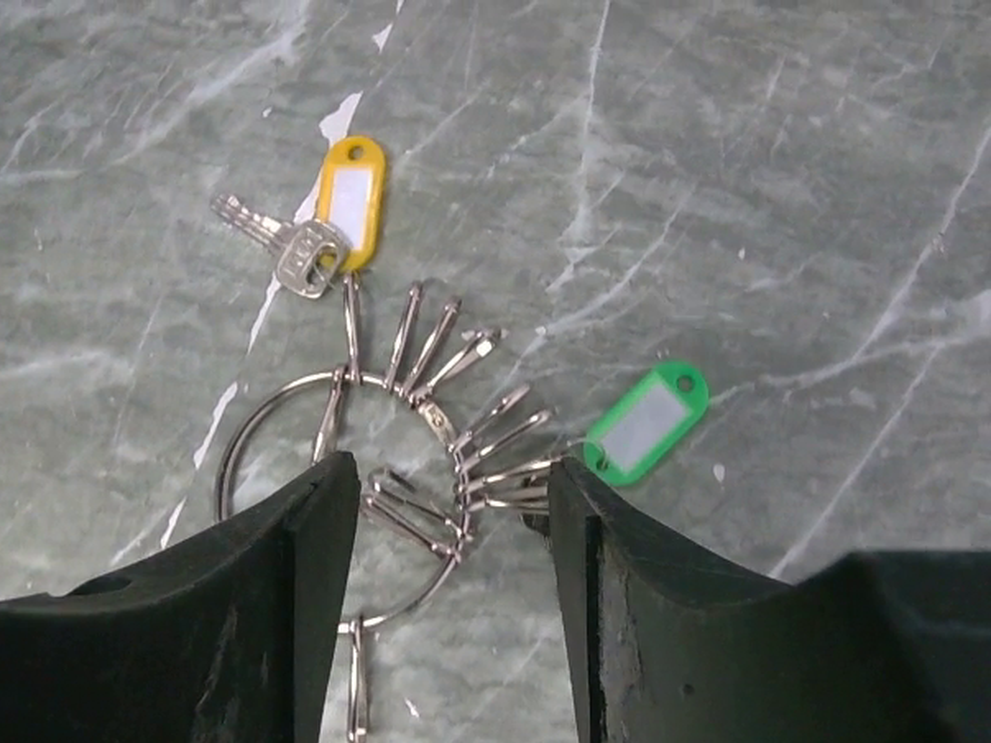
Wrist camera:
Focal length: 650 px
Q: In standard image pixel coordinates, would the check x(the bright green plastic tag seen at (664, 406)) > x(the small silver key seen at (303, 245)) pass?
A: yes
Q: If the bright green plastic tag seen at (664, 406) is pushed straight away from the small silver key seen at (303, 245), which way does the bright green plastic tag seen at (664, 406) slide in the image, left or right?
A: right
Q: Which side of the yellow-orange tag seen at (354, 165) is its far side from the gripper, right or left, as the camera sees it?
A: left
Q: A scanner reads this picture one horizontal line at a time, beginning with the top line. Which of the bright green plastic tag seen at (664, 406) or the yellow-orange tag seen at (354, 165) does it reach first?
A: the yellow-orange tag
